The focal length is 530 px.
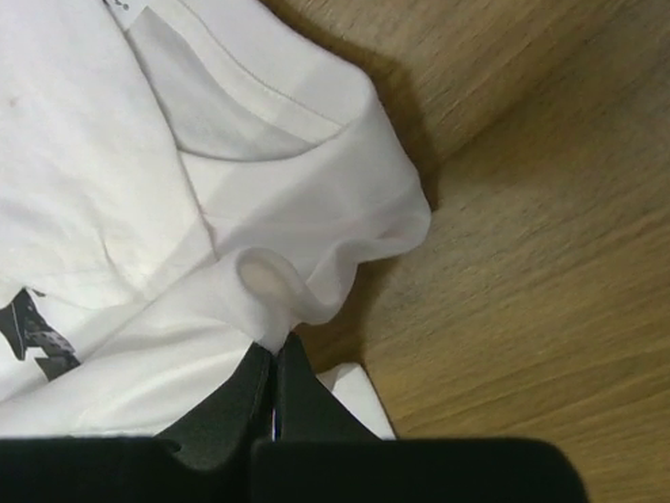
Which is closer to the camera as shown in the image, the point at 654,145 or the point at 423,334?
the point at 654,145

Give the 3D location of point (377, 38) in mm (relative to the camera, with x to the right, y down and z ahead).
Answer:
(11, -56, 144)

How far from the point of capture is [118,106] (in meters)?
0.178

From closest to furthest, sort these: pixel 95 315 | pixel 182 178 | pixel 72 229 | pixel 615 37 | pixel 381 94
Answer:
pixel 615 37
pixel 381 94
pixel 182 178
pixel 72 229
pixel 95 315

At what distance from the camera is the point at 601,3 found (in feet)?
0.404

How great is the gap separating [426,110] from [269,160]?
53 millimetres

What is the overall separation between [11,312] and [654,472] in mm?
312

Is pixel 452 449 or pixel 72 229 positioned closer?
pixel 452 449

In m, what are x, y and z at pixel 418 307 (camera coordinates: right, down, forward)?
(0.029, 0.020, 0.188)

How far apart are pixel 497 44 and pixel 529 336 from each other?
93mm

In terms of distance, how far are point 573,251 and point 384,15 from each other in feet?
0.276

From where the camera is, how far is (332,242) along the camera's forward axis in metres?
0.171

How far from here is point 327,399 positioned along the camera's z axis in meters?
0.094

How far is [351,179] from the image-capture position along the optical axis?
6.42 inches

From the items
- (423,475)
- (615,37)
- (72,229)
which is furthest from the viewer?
(72,229)

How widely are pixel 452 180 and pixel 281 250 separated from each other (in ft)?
0.203

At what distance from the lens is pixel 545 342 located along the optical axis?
0.581ft

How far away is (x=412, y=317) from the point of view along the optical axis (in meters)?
0.191

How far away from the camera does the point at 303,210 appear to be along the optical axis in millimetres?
175

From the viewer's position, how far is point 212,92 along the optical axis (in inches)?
6.60

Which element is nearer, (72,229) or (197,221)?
(197,221)

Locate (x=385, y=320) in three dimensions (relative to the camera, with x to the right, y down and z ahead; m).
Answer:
(0.018, 0.026, 0.197)

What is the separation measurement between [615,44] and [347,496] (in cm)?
13.0
